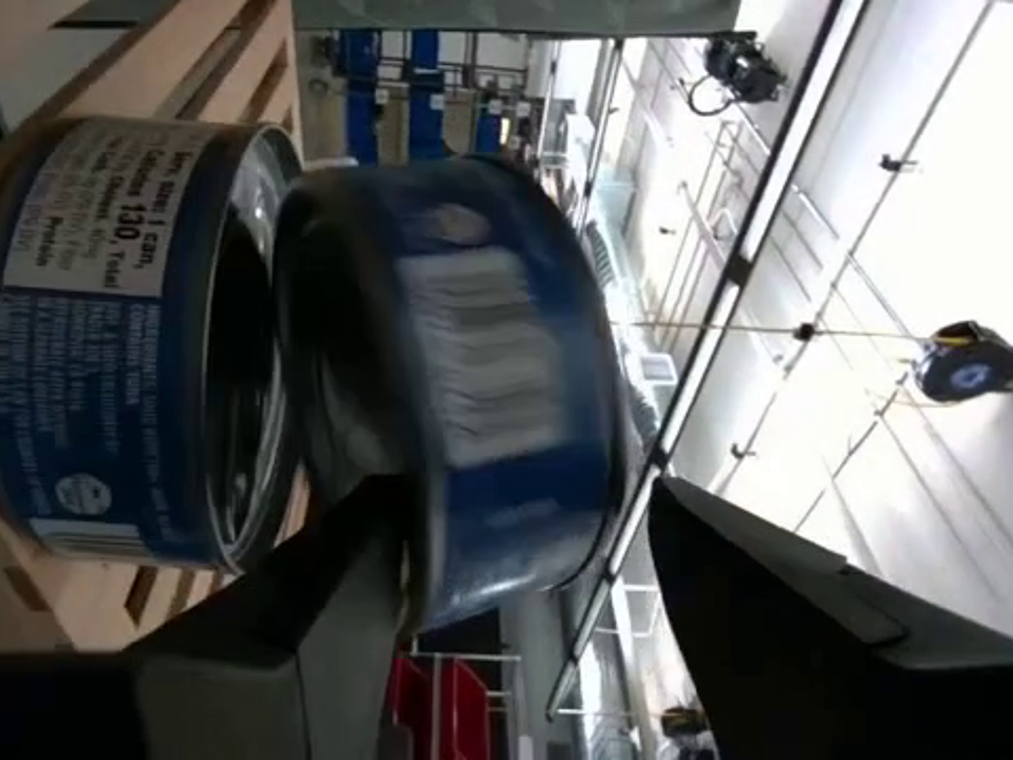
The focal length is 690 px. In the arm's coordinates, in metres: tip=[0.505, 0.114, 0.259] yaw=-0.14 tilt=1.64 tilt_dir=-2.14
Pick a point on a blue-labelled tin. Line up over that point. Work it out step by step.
Blue-labelled tin: pixel (482, 381)
Going straight down, the gripper lands at: (198, 471)
Offset right in the image ≈ 0.018 m
Offset up in the image ≈ -0.009 m (measured parallel to the ground, though from here the point appears above the landing spot)
Image right, in the arm's axes = (cos(yaw), sin(yaw)) = (cos(-0.14), sin(-0.14)) = (0.990, -0.140)
Image up, in the arm's axes = (-sin(yaw), cos(yaw)) = (0.140, 0.990)
Move = offset right × image right + offset up × image up = 0.018 × (0.990, -0.140) + (-0.009) × (0.140, 0.990) = (0.017, -0.011) m
New position = tip + move = (0.505, 0.114) + (0.017, -0.011) = (0.522, 0.103) m
Distance to move = √(0.017² + (-0.011)²) = 0.02025 m
Lined up before moving (within 0.02 m)? 0.02025 ≥ 0.02, so no
